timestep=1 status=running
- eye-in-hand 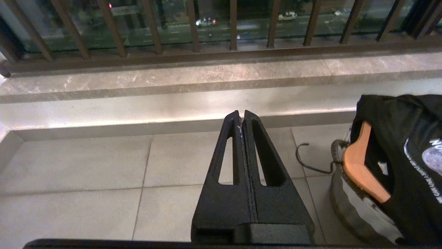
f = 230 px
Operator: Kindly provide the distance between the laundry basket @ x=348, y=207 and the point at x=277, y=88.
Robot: Around 43 cm.
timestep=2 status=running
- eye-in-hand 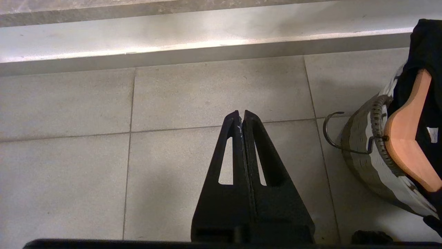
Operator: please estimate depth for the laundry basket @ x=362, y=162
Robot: The laundry basket @ x=362, y=162 sits about 50 cm away.
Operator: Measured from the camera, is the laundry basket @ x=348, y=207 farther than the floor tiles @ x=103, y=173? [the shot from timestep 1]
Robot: no
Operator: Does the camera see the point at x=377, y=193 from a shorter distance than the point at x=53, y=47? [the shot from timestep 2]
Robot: yes
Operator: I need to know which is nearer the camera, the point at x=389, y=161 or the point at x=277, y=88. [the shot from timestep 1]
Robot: The point at x=389, y=161, it seems.
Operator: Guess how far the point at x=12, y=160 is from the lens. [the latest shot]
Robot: It's about 71 cm away.
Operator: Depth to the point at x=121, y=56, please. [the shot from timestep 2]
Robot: The point at x=121, y=56 sits about 72 cm away.
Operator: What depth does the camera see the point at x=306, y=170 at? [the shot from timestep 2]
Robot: Close to 66 cm.
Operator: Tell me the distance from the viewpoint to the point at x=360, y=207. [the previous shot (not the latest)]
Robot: Approximately 49 cm.
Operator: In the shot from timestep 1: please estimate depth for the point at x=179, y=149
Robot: It's 89 cm away.
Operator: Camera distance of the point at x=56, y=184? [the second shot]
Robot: It's roughly 68 cm from the lens.
